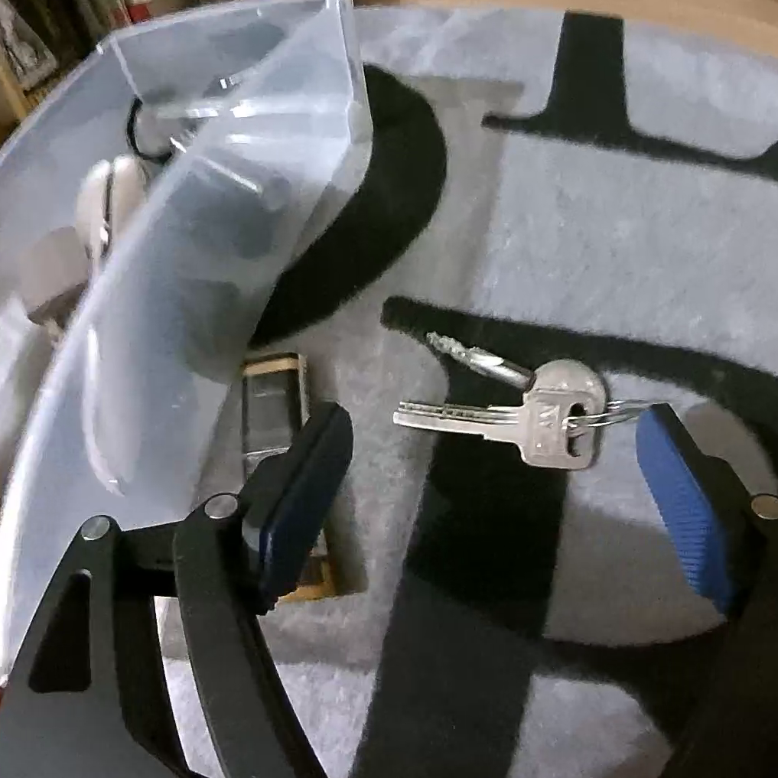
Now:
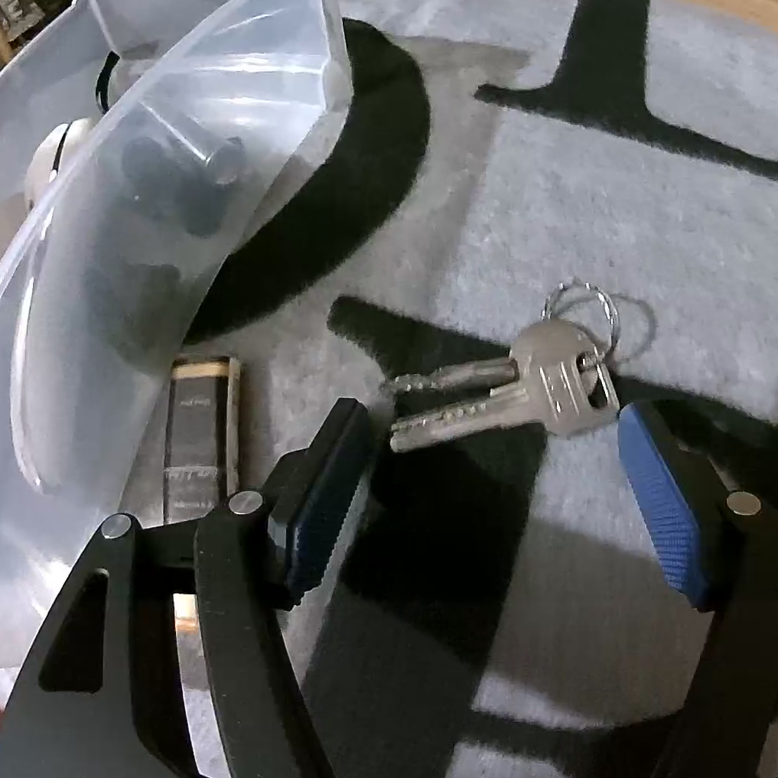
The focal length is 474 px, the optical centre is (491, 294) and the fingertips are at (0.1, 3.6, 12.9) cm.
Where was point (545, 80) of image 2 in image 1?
[539, 107]
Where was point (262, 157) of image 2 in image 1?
[299, 187]
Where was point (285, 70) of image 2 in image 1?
[314, 110]
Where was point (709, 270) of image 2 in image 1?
[696, 253]
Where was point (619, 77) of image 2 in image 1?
[603, 99]
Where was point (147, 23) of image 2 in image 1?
[170, 70]
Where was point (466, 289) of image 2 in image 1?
[496, 283]
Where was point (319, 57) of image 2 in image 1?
[344, 98]
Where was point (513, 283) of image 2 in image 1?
[535, 275]
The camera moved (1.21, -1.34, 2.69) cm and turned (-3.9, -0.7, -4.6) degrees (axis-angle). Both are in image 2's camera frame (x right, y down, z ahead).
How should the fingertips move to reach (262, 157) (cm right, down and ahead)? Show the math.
In image 1: (299, 187)
Lens distortion: too large to triangulate
Estimated depth ≈ 15.3 cm
Right of the camera ≈ -8.4 cm
Down from the camera ≈ -5.0 cm
Offset = (right, down, depth) - fingertips = (-8.4, -5.0, 15.3) - (0.1, 3.6, 12.9) = (-8.5, -8.6, 2.4) cm
If I closed now, would that point be between the fingertips? no
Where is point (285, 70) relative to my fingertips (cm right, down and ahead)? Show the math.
In image 1: (314, 110)
Lens distortion: too large to triangulate
Estimated depth ≈ 15.0 cm
Right of the camera ≈ -7.7 cm
Down from the camera ≈ -8.3 cm
Offset = (right, down, depth) - fingertips = (-7.7, -8.3, 15.0) - (0.1, 3.6, 12.9) = (-7.8, -11.9, 2.1) cm
If I closed now, would that point be between the fingertips? no
